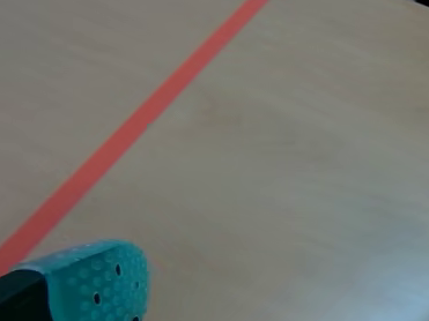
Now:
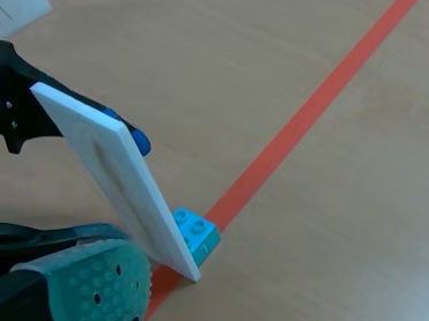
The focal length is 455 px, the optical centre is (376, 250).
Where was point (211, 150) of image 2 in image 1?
[17, 170]
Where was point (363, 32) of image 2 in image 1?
[197, 45]
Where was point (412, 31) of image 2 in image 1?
[248, 44]
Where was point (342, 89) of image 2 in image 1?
[171, 103]
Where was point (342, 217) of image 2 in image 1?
[164, 233]
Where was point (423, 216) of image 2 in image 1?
[250, 226]
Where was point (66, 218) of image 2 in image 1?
out of view
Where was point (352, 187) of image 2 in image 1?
[176, 202]
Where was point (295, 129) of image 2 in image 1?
[117, 145]
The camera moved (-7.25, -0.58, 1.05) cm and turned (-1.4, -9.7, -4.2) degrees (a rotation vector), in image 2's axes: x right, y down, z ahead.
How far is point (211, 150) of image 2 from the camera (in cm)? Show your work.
In image 1: (17, 170)
Lens distortion: too large to triangulate
Depth by eye ≈ 37.3 cm
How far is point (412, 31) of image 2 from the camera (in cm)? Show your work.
In image 1: (248, 44)
Lens distortion: small
Corrected for the turn = (248, 44) rotated by (1.4, 9.7, 4.2) degrees = (342, 31)
Shift in x = 342 - 412 = -70 px
Pixels from centre = 342 - 376 = -34 px
Depth = (focal length · move right - pixels from centre · move ahead) / shift = (455 · (-7.25) - (-34) · 1.05) / (-70) = (-3298.75 - (-35.7)) / (-70) = -3263.05 / (-70) = 46.6 cm
